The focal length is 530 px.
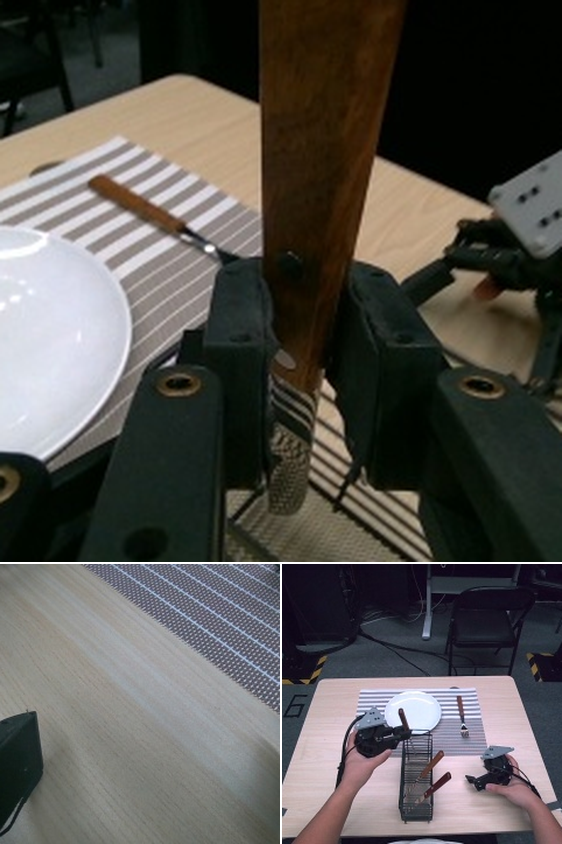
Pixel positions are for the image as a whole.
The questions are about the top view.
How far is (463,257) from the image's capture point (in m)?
0.362

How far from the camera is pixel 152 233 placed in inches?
16.10

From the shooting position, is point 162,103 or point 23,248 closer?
point 23,248

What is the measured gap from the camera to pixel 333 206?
0.076m

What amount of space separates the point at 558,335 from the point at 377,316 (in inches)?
10.25

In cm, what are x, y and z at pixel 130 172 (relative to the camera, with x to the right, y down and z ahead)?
(-13.4, -9.6, 46.5)

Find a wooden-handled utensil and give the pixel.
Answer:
(323, 169)

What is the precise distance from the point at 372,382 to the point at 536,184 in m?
0.250

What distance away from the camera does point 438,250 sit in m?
0.445

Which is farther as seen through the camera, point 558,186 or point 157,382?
point 558,186

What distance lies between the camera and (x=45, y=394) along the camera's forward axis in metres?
0.290

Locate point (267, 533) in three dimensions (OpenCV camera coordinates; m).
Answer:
(-0.007, 0.123, 0.258)

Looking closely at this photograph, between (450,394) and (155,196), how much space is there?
405 millimetres

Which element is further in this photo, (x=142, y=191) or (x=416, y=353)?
(x=142, y=191)

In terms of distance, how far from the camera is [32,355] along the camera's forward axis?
30.7 centimetres

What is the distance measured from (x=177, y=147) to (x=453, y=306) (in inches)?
11.47

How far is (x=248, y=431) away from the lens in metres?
0.077

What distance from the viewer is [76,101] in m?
1.833
